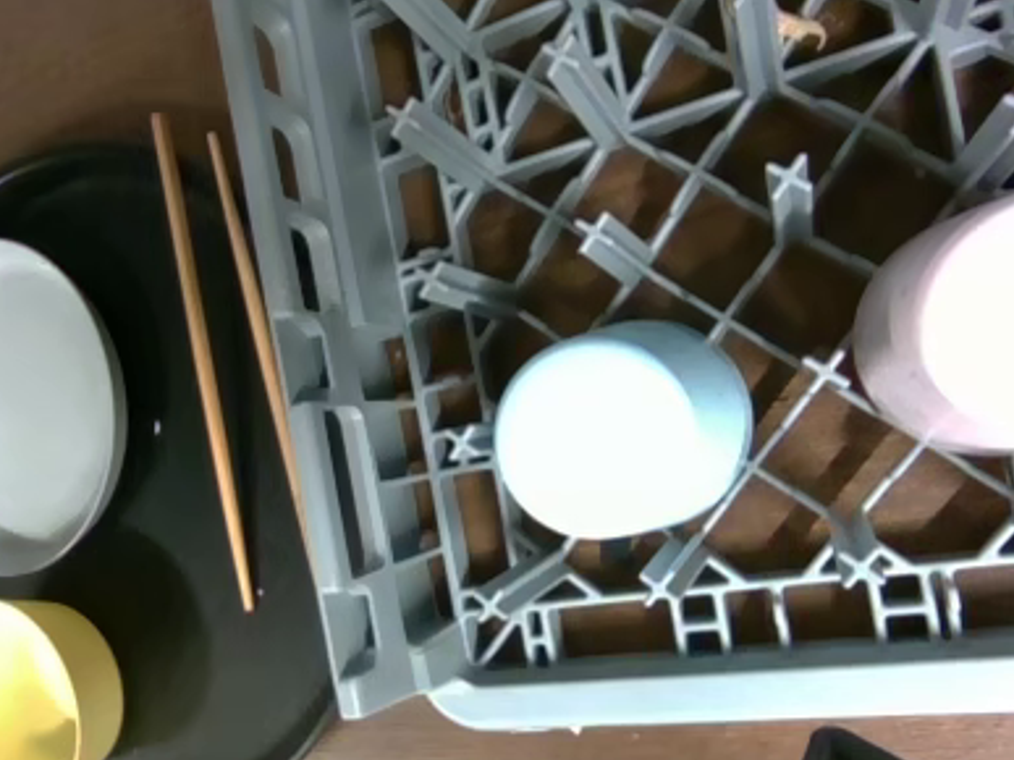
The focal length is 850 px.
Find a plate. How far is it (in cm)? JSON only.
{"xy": [3, 376], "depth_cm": 49.1}
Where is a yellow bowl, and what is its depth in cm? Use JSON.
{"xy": [19, 680], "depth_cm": 48.8}
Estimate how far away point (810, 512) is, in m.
0.31
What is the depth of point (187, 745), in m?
0.45
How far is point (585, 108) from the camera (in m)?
0.29
